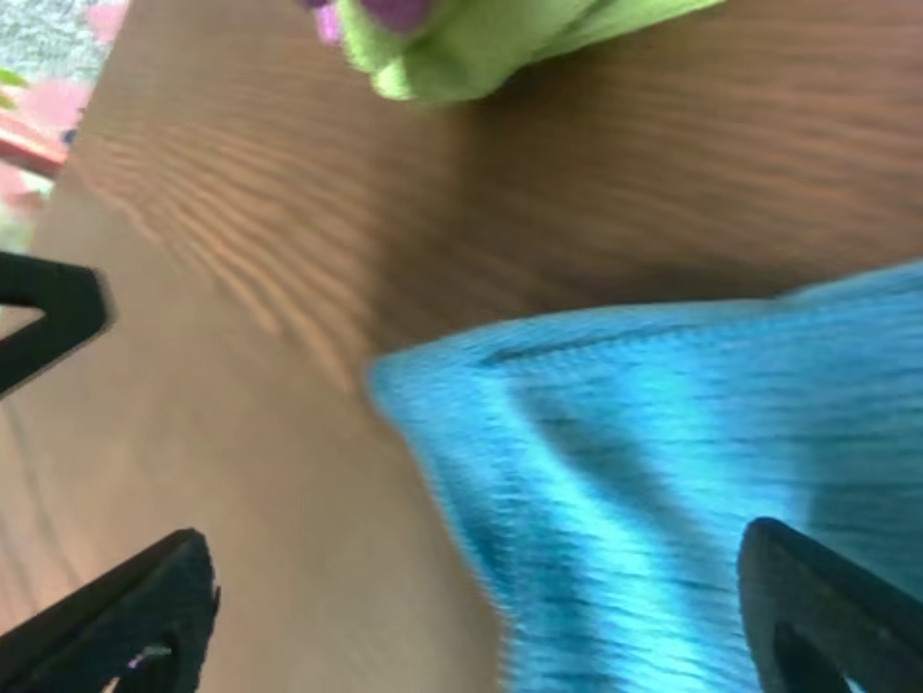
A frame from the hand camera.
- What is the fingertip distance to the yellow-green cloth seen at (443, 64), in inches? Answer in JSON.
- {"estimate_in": 7}
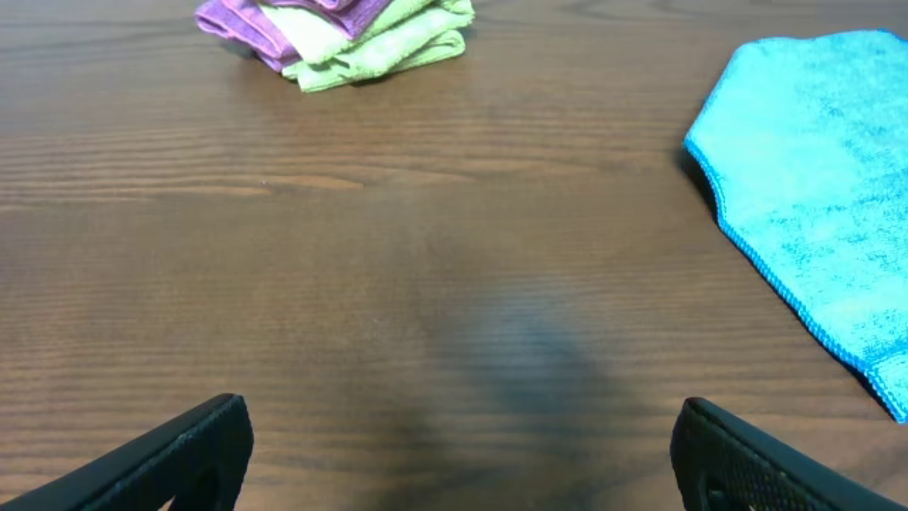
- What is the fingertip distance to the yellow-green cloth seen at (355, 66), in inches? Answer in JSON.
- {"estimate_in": 14}
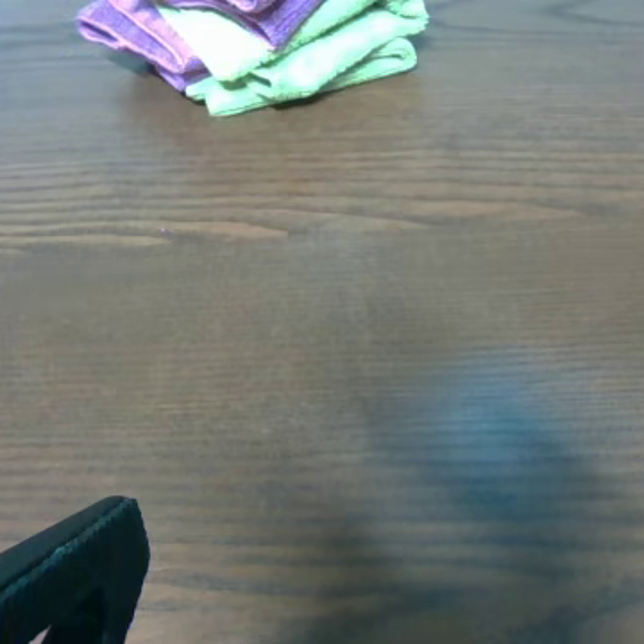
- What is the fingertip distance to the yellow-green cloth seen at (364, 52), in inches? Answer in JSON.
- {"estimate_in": 14}
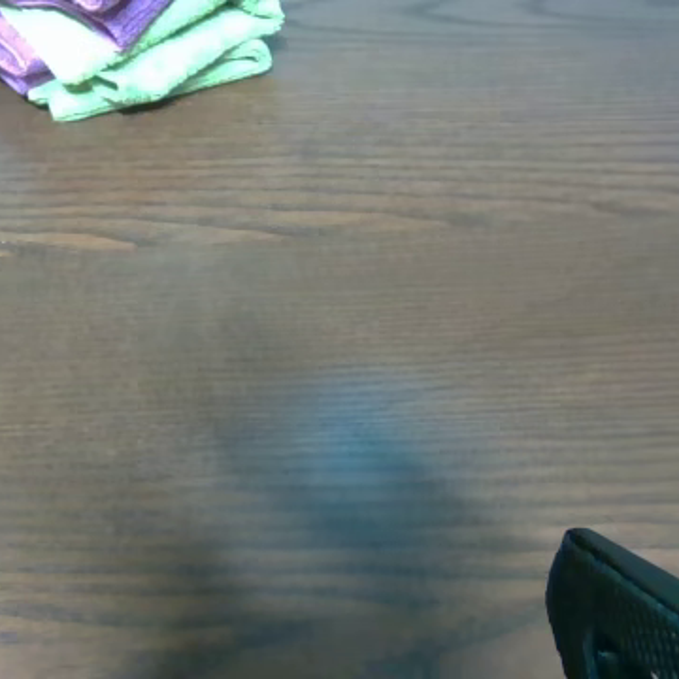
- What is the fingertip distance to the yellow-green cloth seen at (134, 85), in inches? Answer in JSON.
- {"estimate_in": 14}
